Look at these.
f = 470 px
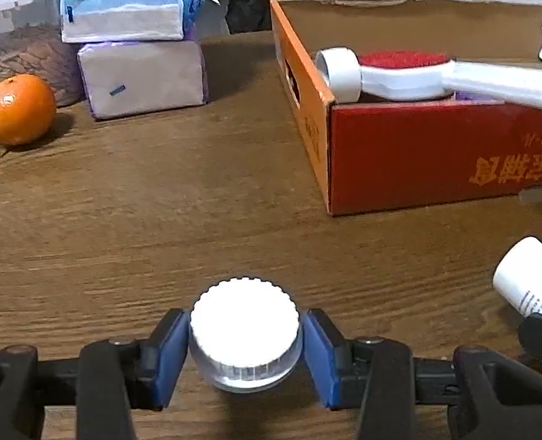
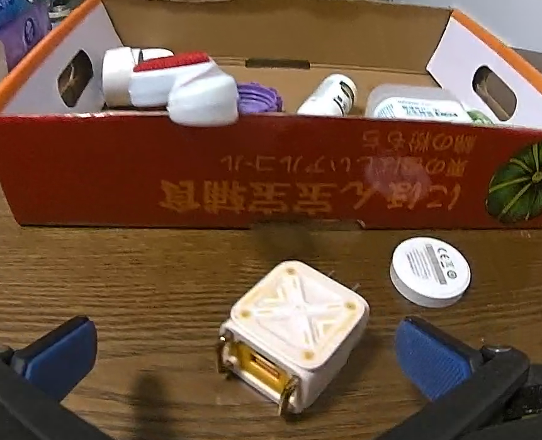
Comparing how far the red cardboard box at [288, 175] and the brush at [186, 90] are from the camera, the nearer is the brush.
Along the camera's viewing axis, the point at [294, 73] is 40.5 cm out.
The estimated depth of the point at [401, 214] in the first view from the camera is 27.0 cm.
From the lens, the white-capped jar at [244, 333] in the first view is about 14.7 cm away.
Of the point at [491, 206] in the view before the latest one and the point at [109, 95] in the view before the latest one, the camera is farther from the point at [109, 95] in the view before the latest one.
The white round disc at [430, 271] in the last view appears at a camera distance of 21.8 cm.
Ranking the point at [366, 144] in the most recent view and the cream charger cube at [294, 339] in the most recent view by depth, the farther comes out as the point at [366, 144] in the most recent view.
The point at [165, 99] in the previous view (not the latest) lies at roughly 37.9 cm from the camera.
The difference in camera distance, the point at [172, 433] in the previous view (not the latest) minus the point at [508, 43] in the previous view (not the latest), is -26.8 cm.
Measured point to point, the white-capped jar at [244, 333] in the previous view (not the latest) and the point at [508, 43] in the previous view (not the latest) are 45.9 cm apart.
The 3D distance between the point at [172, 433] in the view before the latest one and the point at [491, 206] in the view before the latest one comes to 22.3 cm.
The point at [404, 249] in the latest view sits 22.9 cm from the camera.
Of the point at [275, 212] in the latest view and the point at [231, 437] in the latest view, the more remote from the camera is the point at [275, 212] in the latest view.
